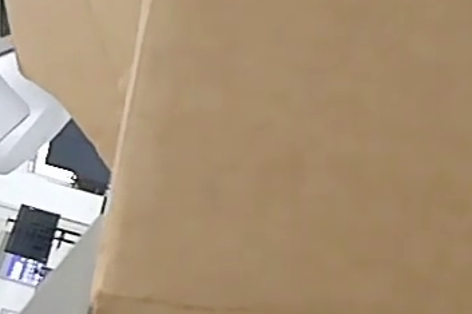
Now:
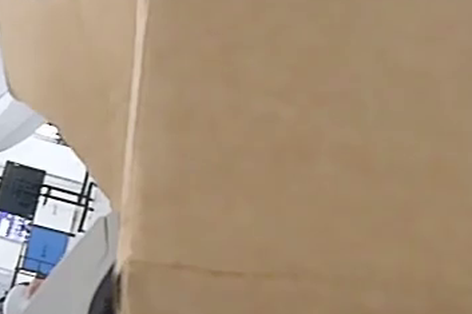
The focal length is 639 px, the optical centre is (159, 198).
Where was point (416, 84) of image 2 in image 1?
moved
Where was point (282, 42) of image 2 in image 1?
moved
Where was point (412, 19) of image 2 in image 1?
moved
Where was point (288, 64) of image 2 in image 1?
moved
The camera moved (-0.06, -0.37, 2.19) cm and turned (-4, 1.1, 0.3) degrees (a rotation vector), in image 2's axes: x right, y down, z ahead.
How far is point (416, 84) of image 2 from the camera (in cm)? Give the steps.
In image 1: it moved, so can't triangulate
Depth ≈ 9.4 cm
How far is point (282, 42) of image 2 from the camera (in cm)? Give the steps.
In image 1: it moved, so can't triangulate
Depth ≈ 10.0 cm
